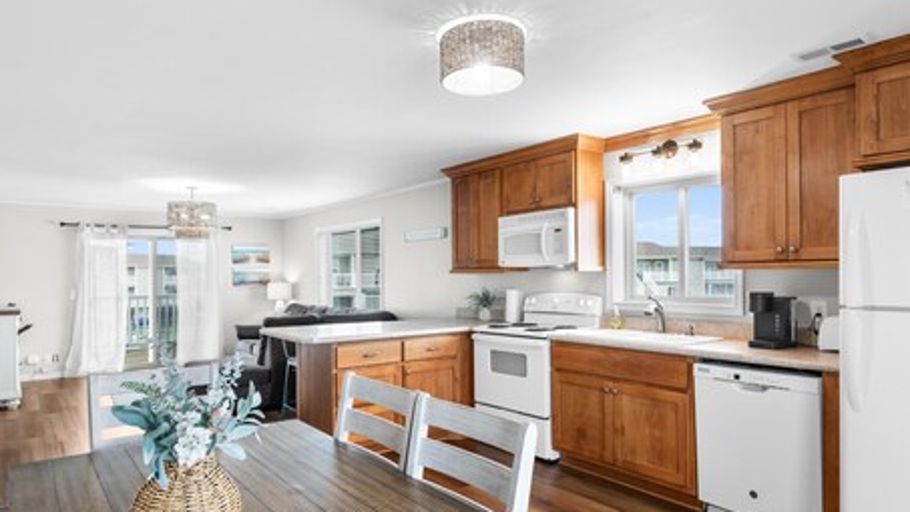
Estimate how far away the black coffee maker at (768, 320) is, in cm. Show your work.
Edges: (771, 292), (771, 348)
Real span ≈ 30.2 cm
Apparent span = 348 - 292 = 56 px
Focal length ≈ 590 px
Distance = focal length * real span / apparent span = 590 * 30.2 / 56 = 318.2 cm
